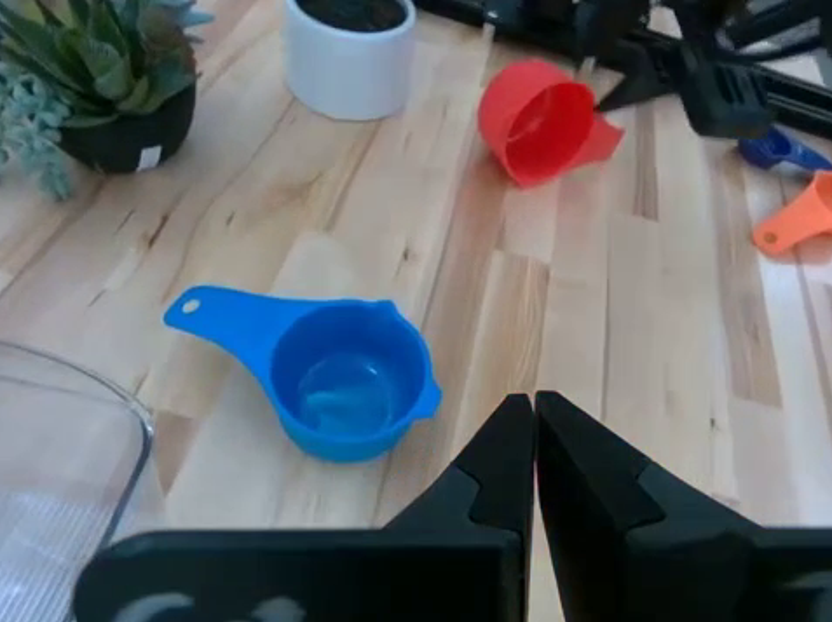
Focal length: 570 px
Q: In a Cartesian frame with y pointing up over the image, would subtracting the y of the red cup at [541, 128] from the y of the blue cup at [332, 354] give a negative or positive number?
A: Negative
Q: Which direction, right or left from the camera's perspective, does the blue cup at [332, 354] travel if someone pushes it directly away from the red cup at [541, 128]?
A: Left
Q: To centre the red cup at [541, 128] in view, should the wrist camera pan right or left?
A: Right
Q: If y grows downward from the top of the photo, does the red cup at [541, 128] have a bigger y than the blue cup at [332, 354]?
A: No
